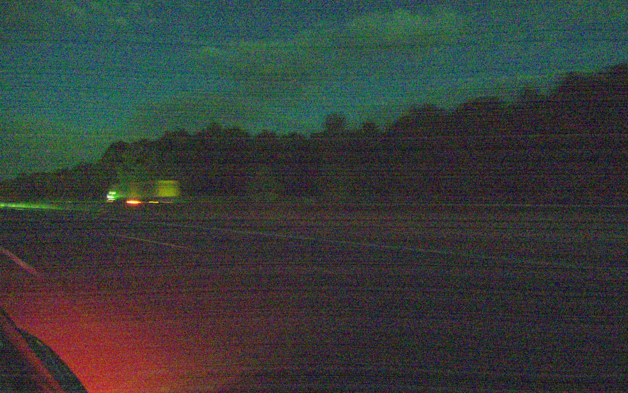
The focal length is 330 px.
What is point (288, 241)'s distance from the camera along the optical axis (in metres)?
10.8

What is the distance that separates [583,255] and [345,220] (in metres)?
6.63

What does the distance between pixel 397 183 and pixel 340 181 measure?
59.5 ft

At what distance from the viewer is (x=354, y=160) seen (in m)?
68.0

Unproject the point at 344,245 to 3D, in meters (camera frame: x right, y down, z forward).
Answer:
(1.07, 1.46, 9.89)

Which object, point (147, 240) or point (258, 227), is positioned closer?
point (147, 240)

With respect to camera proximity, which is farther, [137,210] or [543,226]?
[137,210]

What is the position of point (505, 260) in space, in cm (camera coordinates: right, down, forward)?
(431, 139, 717)

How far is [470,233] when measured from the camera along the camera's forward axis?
912 centimetres

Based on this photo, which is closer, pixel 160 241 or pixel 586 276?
pixel 586 276

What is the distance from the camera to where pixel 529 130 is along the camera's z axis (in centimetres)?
5354

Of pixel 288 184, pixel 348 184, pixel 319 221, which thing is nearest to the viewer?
pixel 319 221

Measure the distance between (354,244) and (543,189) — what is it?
159 feet

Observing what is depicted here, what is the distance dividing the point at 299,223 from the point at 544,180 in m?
48.1

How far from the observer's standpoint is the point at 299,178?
78.1m

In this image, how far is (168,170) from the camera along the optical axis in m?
70.1

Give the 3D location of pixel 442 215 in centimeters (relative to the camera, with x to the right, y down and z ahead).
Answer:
(396, 57, 967)

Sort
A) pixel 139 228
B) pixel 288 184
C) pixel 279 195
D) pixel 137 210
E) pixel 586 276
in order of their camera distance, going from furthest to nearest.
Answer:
pixel 288 184 > pixel 279 195 > pixel 137 210 > pixel 139 228 > pixel 586 276

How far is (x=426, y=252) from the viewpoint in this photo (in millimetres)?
8368

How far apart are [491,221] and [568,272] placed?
113 inches

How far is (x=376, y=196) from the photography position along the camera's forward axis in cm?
5940

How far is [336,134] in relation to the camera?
224 ft

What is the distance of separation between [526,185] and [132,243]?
53.5 m
